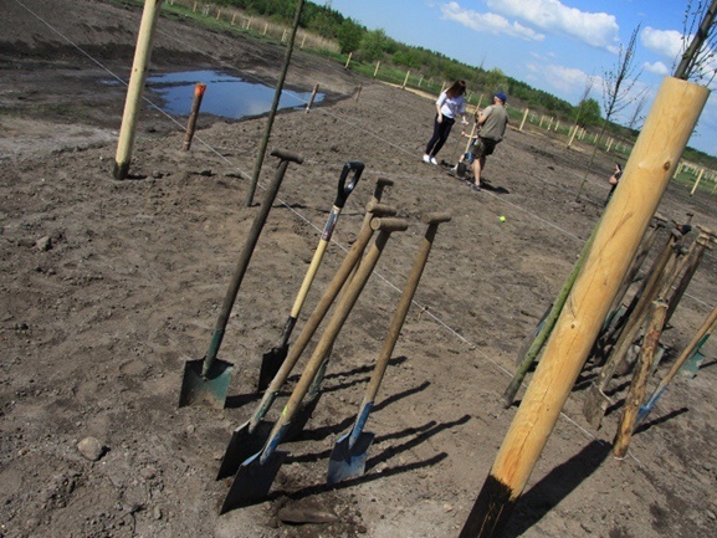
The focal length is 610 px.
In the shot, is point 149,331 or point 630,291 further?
point 630,291

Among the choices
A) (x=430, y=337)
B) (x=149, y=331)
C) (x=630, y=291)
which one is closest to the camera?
(x=149, y=331)

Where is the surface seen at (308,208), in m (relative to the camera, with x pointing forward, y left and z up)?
(7.67, 0.63, 0.77)

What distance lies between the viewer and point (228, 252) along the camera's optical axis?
570 centimetres

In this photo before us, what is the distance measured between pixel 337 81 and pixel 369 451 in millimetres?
28918

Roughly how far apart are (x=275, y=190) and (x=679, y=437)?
3916mm

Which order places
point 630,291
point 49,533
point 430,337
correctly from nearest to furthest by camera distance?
point 49,533 < point 430,337 < point 630,291

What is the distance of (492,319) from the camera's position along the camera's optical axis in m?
6.22

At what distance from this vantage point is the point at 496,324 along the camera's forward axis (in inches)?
241

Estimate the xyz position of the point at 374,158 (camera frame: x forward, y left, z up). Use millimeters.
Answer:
(11836, -314, 2148)

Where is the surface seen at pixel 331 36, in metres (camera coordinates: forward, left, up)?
(53.81, 2.41, 20.52)

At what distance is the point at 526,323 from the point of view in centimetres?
643

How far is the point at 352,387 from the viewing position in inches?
166

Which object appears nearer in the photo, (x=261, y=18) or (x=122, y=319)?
(x=122, y=319)

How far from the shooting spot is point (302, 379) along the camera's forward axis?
9.31 feet

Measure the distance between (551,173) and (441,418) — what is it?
642 inches

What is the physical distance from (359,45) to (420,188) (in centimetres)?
4544

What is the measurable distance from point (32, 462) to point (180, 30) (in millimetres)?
26592

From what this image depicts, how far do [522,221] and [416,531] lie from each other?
8.29m

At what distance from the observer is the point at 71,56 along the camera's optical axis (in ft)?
52.3

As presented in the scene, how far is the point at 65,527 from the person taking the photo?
2560mm

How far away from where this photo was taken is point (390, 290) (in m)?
6.11

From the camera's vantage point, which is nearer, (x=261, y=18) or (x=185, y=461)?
(x=185, y=461)
